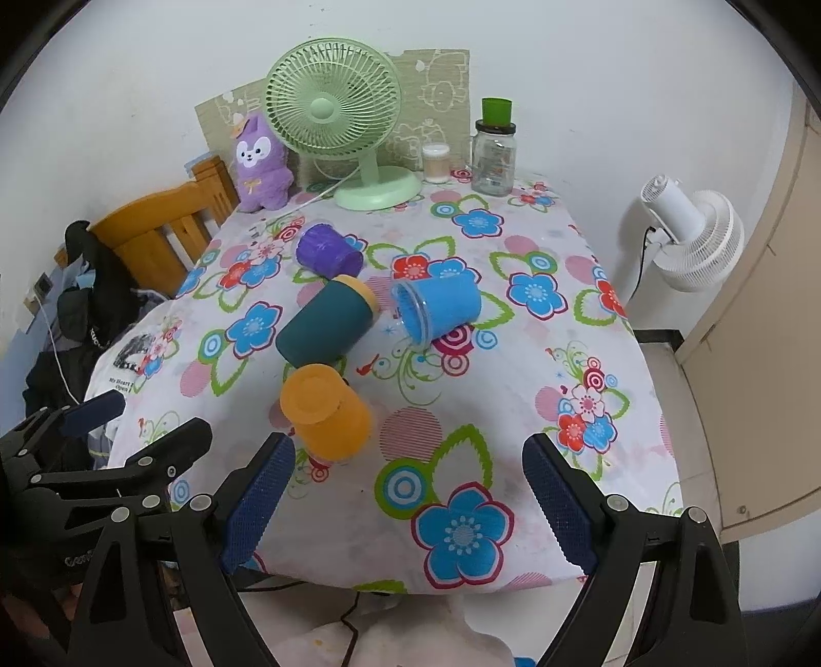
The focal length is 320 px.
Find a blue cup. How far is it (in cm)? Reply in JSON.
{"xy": [431, 307], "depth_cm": 29.3}
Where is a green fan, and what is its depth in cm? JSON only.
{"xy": [332, 93], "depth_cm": 31.3}
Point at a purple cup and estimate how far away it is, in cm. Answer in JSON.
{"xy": [323, 251], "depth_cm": 37.7}
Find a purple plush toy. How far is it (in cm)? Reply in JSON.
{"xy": [263, 177], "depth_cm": 52.0}
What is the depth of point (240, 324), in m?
0.392
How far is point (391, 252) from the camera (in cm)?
44.3
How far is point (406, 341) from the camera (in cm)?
34.8
